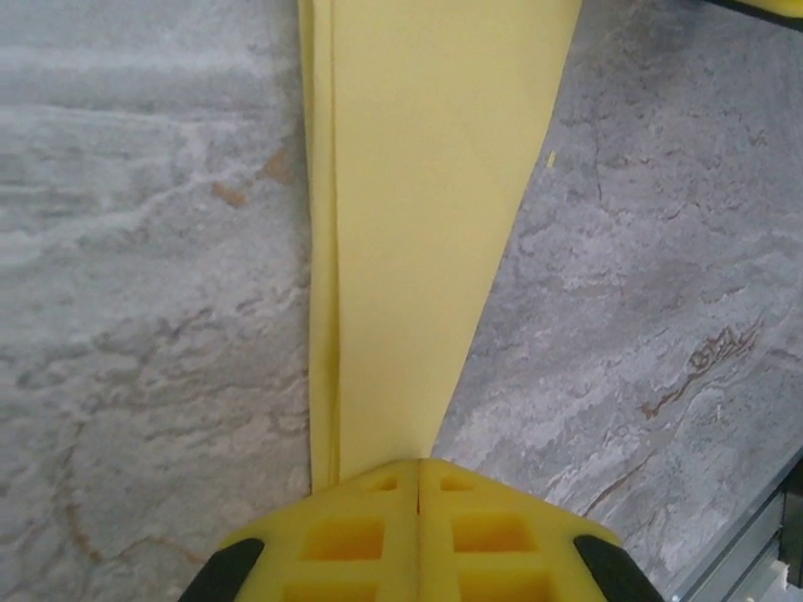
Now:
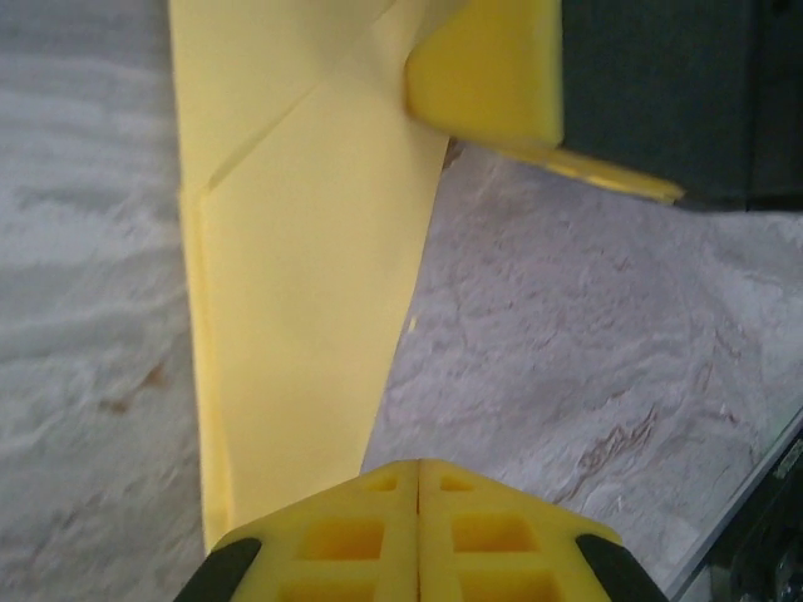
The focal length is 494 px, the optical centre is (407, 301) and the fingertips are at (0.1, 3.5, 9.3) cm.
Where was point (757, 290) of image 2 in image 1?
out of view
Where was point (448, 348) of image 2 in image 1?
[582, 199]
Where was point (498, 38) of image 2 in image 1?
out of view
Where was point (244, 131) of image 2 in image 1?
out of view
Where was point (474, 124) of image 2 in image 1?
out of view
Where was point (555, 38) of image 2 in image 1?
out of view
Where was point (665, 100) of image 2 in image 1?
out of view
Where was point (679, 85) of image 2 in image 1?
out of view
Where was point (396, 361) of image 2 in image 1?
[531, 202]
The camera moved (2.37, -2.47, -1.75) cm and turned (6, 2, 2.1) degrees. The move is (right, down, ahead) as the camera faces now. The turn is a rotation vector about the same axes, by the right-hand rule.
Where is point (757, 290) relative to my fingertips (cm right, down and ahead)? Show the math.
Match in image 1: out of view, so can't triangulate
Estimated depth ≈ 25.3 cm
Right of the camera ≈ 18.2 cm
Down from the camera ≈ -0.6 cm
Offset = (right, down, depth) - fingertips = (18.2, -0.6, 25.3) - (0.1, 3.5, 9.3) = (18.1, -4.1, 16.0) cm
Would the fingertips close on that exact spot? no
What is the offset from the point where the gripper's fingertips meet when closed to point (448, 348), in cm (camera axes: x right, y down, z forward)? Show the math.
Match in image 1: (582, 199)
Lens distortion: small
Corrected for the turn = (582, 199) rotated by (-6, -2, -2.1) degrees = (557, 247)
Disparity in x = 557 - 448 = 109 px
Pixels from centre = 557 - 407 = 150 px
Depth = (focal length × move right - pixels from centre × move ahead) / disparity = (494 × 2.37 - 150 × (-1.75)) / 109 = (1170.78 - (-262.5)) / 109 = 1433.28 / 109 = 13.1 cm
Right of the camera = (x - centre x) × depth / focal length = (448 - 407) × 13.1 / 494 = 1.1 cm
Down from the camera = (y - centre y) × depth / focal length = (348 - 301) × 13.1 / 494 = 1.2 cm
Offset = (right, down, depth) - fingertips = (1.1, 1.2, 13.1) - (0.1, 3.5, 9.3) = (1.0, -2.3, 3.8) cm
Would the fingertips close on that exact spot? no
